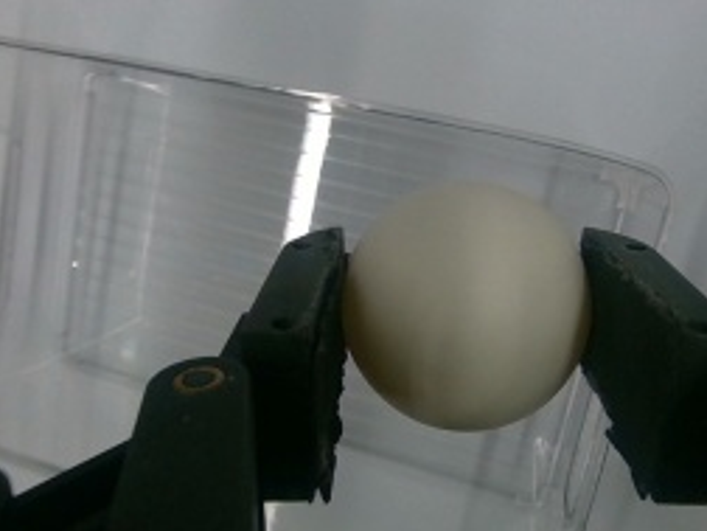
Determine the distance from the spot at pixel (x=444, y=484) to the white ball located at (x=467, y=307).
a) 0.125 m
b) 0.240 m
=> b) 0.240 m
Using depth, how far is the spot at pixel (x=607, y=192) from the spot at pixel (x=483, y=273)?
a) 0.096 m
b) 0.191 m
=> b) 0.191 m
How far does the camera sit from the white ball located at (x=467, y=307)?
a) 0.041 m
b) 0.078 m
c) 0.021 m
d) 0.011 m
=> b) 0.078 m
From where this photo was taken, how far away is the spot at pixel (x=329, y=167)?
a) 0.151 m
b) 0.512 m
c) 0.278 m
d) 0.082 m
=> c) 0.278 m
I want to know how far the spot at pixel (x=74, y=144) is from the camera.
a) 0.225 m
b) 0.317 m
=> b) 0.317 m
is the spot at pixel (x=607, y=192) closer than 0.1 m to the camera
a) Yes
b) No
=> b) No
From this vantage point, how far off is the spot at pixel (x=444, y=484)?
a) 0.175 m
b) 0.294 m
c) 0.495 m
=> b) 0.294 m
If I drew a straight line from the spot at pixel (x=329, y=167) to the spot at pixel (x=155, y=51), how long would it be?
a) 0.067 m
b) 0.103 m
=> b) 0.103 m
